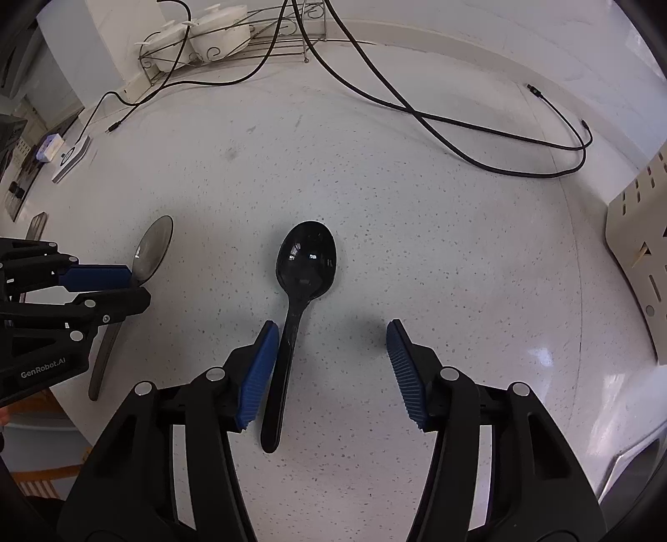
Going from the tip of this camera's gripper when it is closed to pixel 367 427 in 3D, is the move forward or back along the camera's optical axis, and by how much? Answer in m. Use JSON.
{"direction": "back", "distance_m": 0.019}

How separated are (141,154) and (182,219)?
0.459ft

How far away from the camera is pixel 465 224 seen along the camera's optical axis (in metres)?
0.149

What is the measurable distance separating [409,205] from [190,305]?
0.151 meters

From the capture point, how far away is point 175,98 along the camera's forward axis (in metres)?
0.248

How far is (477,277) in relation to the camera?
0.445ft

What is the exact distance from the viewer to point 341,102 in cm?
20.4

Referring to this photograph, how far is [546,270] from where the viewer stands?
0.133 m

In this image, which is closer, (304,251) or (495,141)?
(304,251)

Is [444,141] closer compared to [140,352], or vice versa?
[140,352]

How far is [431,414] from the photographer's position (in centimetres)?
6.2

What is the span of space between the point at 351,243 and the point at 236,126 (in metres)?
0.162

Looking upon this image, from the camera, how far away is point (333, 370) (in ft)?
0.403

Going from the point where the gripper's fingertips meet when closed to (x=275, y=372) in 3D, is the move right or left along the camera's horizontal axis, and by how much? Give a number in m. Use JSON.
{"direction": "left", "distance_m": 0.029}

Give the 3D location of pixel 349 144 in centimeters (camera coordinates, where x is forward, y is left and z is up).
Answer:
(18.0, -1.4, 9.0)

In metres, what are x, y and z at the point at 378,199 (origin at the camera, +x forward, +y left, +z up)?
(0.159, -0.030, 0.041)

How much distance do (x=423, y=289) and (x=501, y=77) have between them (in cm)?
36.4

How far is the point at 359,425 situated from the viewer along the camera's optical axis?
0.363ft

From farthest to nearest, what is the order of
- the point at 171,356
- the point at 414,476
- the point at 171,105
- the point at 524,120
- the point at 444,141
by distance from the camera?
the point at 171,105
the point at 524,120
the point at 444,141
the point at 171,356
the point at 414,476

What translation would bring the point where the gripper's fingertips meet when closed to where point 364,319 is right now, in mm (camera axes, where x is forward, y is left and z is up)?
(3, -16, 7)

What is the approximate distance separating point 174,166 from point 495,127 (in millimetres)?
308

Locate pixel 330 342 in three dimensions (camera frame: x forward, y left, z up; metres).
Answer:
(0.128, 0.001, -0.041)

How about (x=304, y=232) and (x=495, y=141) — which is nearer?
(x=304, y=232)

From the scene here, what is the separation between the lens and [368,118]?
0.633 ft

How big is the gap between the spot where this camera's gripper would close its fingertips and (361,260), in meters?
0.044

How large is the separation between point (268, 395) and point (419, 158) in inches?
7.23

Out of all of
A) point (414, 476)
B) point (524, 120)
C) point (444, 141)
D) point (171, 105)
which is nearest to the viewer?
point (414, 476)
